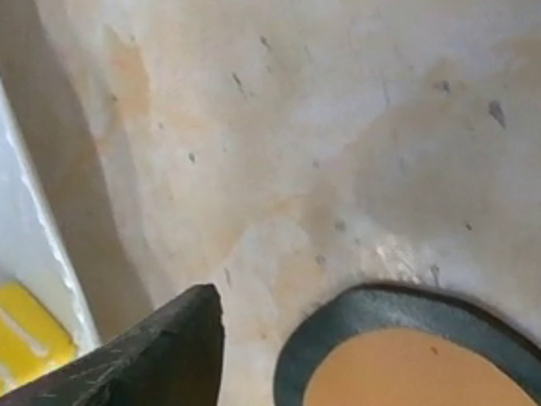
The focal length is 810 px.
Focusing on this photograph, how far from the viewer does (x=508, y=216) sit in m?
0.145

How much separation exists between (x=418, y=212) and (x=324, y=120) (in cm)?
2.6

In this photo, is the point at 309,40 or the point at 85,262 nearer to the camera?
the point at 309,40

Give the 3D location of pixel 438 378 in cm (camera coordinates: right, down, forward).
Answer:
(3.5, 3.6, 16.4)

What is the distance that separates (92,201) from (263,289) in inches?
2.04

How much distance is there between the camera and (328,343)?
0.179 metres

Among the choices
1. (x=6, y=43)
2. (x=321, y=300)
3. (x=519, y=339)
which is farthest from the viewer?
(x=6, y=43)

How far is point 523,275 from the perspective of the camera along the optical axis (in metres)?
0.147

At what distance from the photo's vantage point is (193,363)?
0.427ft

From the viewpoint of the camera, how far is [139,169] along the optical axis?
19.8 centimetres

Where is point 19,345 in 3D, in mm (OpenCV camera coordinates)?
(-61, 36, 216)

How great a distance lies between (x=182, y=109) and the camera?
0.184m

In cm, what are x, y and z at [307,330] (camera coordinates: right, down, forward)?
(0.9, 2.8, 18.2)

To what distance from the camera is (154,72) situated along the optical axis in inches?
7.29

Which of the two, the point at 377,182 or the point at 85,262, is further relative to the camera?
the point at 85,262

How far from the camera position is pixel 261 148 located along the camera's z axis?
174 mm

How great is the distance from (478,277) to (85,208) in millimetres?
105

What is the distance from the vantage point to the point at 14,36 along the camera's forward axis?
0.679 feet

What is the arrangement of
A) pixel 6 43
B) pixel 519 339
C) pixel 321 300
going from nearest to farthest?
1. pixel 519 339
2. pixel 321 300
3. pixel 6 43

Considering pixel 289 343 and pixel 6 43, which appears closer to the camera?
pixel 289 343

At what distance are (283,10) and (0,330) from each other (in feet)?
0.374

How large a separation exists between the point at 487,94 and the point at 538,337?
4.8 centimetres
